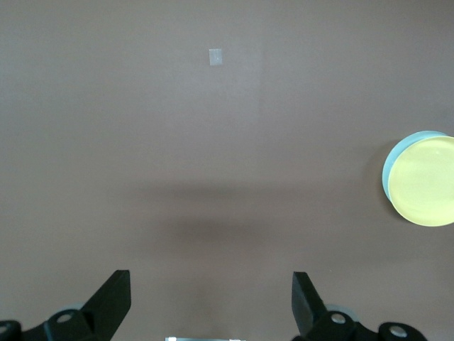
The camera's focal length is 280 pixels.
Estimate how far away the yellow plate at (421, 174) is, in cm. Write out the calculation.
Actual size ≈ 18.2 cm
Edges: (421, 141), (421, 224)
Size in pixels = 224 - 141 = 83 px
Depth = focal length · actual size / size in pixels = 280 · 18.2 / 83 = 61.4 cm
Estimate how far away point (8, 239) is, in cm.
60.6
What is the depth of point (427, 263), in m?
0.628
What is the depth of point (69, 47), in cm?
53.1
